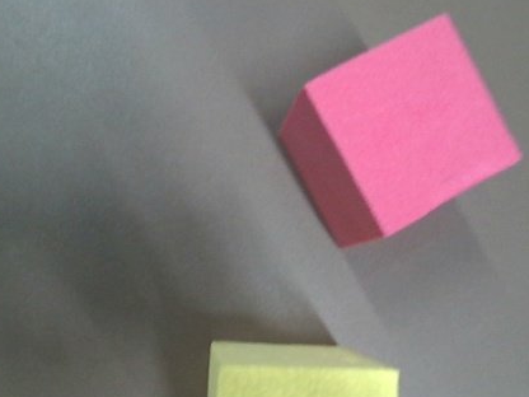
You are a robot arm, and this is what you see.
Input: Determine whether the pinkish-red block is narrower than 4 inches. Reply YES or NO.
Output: YES
